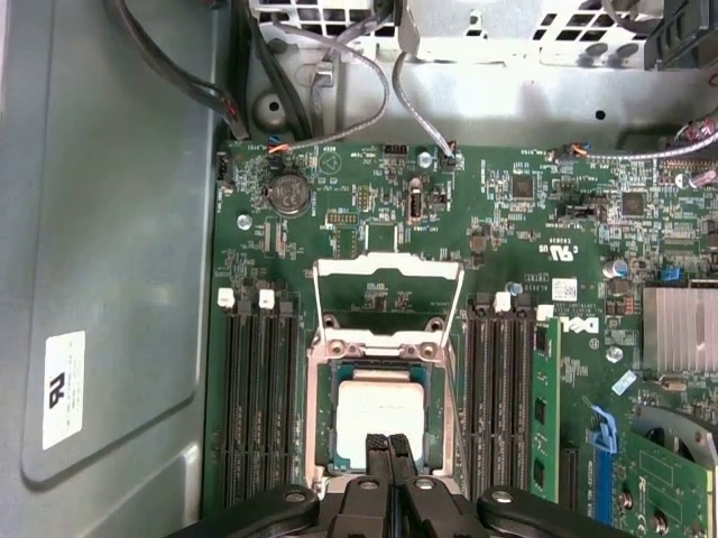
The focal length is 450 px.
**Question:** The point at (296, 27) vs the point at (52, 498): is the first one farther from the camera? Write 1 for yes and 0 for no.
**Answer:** 1

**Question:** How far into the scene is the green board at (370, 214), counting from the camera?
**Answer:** 23.5 cm

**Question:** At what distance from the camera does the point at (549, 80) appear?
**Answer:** 25.1 cm

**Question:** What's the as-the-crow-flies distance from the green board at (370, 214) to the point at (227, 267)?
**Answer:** 8.1 cm

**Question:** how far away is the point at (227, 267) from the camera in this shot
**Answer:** 23.5 cm

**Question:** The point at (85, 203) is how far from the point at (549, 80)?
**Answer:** 24.2 cm

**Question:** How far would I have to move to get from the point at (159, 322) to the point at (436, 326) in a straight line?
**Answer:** 13.3 cm

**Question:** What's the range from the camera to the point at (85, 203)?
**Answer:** 13.3 cm

